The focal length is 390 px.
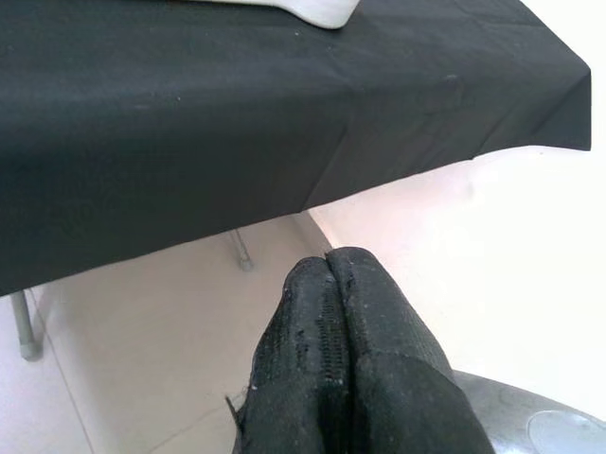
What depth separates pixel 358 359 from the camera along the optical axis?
62 mm

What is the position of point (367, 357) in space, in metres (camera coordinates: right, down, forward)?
(0.010, 0.020, 0.061)

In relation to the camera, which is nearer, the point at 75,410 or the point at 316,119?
the point at 316,119

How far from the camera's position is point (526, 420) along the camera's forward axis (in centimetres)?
25.0

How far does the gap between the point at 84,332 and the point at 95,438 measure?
0.203 metres

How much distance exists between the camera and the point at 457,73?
0.356 metres

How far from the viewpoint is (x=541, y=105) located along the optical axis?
500 millimetres

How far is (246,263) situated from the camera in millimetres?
963

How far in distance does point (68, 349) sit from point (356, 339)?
2.931 feet

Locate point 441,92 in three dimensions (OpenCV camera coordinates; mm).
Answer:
(120, -122, 343)

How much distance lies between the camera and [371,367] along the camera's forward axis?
6.0 cm

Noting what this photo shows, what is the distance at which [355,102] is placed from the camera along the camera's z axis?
0.278 meters

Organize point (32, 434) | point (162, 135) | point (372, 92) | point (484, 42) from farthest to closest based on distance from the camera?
point (32, 434) → point (484, 42) → point (372, 92) → point (162, 135)

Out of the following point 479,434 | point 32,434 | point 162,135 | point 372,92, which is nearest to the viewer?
point 479,434

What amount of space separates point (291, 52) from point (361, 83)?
0.055 meters

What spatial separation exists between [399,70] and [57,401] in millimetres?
837

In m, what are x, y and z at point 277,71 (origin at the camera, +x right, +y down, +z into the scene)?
(-0.018, -0.097, 0.238)

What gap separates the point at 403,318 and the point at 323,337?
1.4 centimetres

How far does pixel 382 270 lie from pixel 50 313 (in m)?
0.907

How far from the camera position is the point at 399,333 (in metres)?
0.063

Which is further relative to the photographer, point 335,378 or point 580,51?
point 580,51

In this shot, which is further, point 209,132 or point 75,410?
point 75,410

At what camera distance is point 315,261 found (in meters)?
0.084
